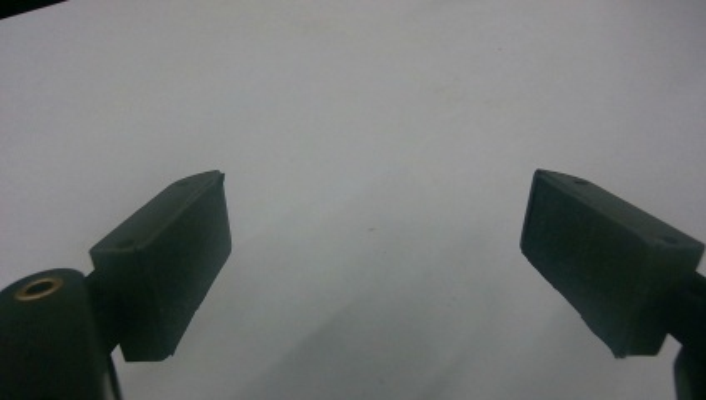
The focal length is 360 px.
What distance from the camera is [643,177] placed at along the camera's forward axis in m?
0.164

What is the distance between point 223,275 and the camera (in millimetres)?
142

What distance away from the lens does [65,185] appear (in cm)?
17.7

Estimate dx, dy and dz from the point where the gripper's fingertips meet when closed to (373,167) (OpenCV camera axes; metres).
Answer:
(0.005, -0.011, 0.067)

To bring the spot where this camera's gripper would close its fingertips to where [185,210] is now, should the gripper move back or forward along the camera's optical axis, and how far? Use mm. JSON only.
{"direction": "back", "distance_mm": 29}

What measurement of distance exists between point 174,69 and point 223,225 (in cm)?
19.7

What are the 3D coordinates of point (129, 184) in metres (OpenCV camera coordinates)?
(-0.109, -0.008, 0.175)

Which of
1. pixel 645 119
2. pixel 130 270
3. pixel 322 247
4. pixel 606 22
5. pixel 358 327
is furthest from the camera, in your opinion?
pixel 606 22

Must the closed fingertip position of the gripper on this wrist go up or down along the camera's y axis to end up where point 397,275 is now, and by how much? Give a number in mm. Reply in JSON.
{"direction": "down", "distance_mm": 33}

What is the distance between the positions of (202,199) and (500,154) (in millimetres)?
143

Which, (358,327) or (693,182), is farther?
(693,182)

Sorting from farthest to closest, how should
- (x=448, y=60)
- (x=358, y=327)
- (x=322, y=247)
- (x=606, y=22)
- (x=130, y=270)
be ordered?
(x=606, y=22) > (x=448, y=60) > (x=322, y=247) > (x=358, y=327) > (x=130, y=270)

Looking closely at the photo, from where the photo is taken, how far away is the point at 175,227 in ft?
0.244

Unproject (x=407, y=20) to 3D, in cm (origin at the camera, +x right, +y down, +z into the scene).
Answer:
(4.1, -13.6, 27.4)

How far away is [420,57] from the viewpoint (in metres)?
0.238

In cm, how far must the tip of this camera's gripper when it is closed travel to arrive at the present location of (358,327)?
5.2

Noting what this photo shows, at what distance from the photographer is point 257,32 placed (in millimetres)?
274

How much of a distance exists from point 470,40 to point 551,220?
20.2 centimetres

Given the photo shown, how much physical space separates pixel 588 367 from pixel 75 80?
12.58 inches

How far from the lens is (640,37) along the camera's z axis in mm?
246

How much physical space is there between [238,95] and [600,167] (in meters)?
0.199

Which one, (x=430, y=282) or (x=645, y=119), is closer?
(x=430, y=282)

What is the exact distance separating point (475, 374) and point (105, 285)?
4.13 inches

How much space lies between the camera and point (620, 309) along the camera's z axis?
0.229 feet

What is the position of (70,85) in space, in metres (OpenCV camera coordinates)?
(-0.187, -0.076, 0.237)

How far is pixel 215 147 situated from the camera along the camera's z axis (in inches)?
7.46

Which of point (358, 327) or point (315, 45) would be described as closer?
point (358, 327)
